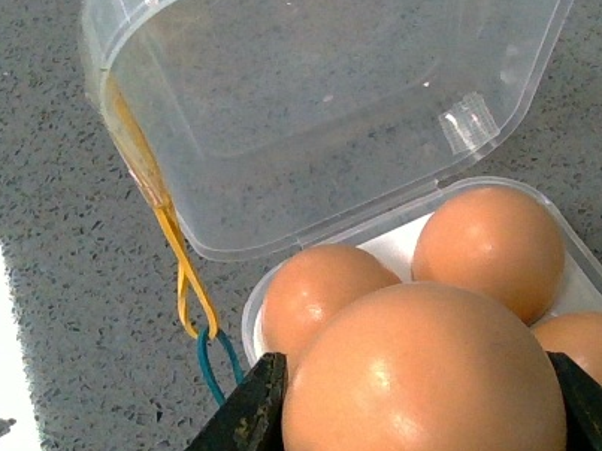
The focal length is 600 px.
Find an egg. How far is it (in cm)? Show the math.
Location: (492, 241)
Endpoints: (428, 220), (562, 272)
Size in the image = sqrt((562 - 428)^2 + (272 - 220)^2) = 144 px
True size: about 3.8 cm
Depth = focal length * true size / size in the image = 600 * 3.8 / 144 = 15.8 cm
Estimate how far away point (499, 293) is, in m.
0.15
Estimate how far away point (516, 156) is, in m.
0.24
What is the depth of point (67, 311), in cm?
21.1
